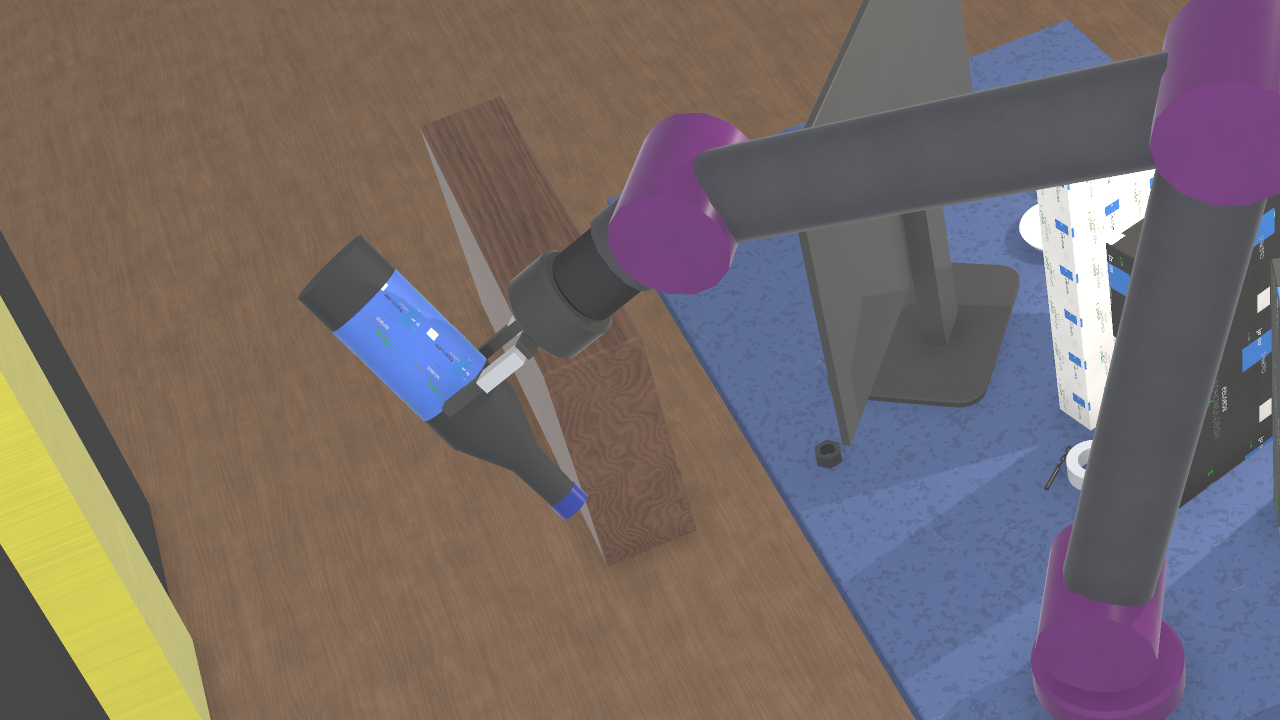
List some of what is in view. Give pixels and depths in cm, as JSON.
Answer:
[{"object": "nut", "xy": [827, 449], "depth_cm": 204.4}, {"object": "bottle", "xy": [431, 367], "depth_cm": 167.5}]

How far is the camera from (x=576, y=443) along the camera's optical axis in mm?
2855

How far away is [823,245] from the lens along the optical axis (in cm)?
178.5

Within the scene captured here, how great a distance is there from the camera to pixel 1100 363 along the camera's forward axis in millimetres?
1946

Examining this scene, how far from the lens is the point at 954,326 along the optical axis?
2135 millimetres

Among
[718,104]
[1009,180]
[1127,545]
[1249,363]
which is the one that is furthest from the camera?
[718,104]

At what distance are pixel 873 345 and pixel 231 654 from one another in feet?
4.834

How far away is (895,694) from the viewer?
2.730 m

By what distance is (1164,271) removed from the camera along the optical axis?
1.392 metres

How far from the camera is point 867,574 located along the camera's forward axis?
1915 millimetres

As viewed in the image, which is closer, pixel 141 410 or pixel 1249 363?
pixel 1249 363

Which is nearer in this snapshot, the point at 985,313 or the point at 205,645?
the point at 985,313

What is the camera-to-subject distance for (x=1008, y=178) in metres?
1.394

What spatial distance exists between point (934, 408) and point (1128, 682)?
1.510 ft

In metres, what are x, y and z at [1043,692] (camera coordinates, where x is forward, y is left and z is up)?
(1.731, -0.350, -0.289)

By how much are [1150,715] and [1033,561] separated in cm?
22.4

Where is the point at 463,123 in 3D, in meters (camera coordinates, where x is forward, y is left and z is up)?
(3.280, 0.290, 0.389)

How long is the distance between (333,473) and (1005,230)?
1.452 meters
